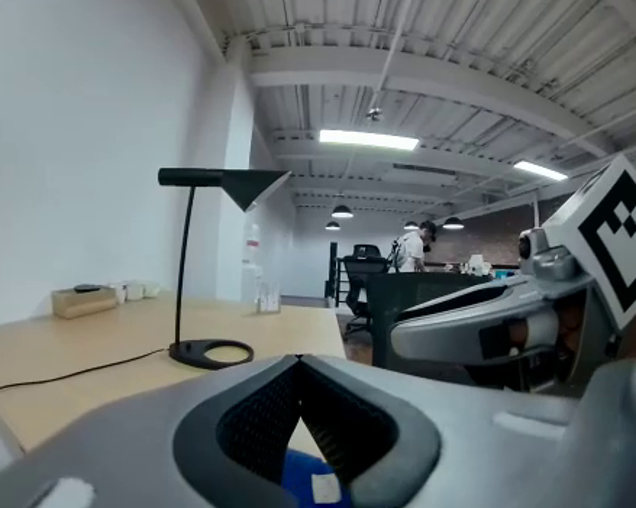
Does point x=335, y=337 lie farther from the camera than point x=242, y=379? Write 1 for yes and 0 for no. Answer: 1
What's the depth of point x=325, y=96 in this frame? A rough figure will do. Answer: 95 in.
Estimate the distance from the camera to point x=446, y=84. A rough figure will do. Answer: 64 in.
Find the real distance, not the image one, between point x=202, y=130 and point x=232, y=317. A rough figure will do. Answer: 56 in.
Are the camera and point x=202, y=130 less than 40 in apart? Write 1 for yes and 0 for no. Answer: 0
